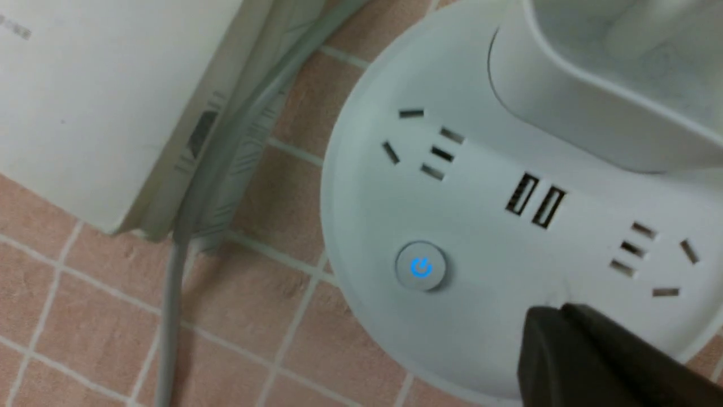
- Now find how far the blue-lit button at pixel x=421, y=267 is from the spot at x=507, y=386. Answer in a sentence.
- That's roughly 46 mm.
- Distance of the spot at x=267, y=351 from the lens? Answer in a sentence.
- It's roughly 195 mm from the lens.
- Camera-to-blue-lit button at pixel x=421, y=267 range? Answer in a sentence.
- I'd estimate 155 mm.
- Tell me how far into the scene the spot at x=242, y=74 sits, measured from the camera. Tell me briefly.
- Somewhere near 175 mm.
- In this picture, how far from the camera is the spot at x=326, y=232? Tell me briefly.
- Estimated at 164 mm.
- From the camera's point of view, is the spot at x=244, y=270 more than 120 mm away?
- Yes.
